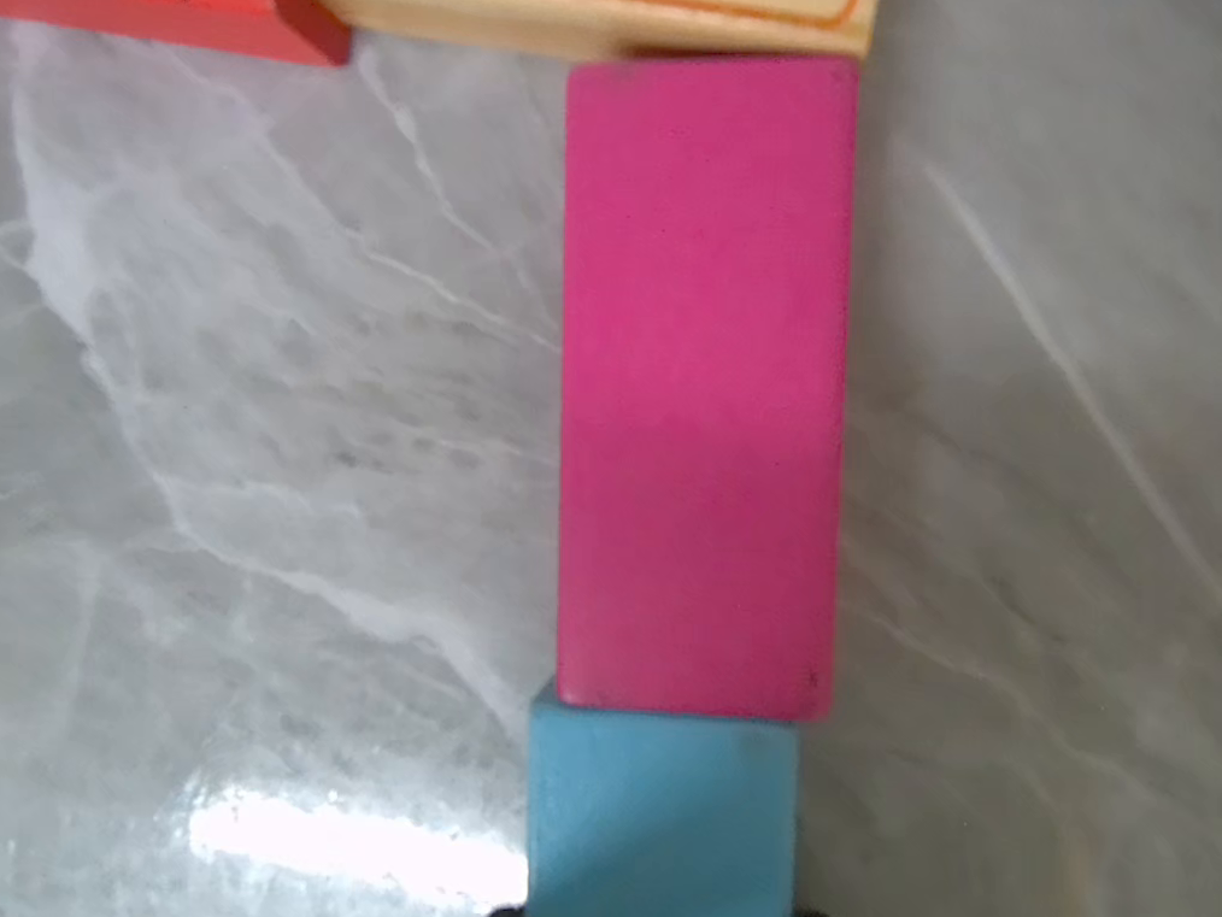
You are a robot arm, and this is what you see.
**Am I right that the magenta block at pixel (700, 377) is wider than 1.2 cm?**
yes

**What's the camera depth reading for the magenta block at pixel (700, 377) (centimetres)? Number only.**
8.0

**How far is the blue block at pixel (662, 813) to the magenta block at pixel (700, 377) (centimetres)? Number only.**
4.2

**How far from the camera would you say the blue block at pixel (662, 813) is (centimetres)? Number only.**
8.4

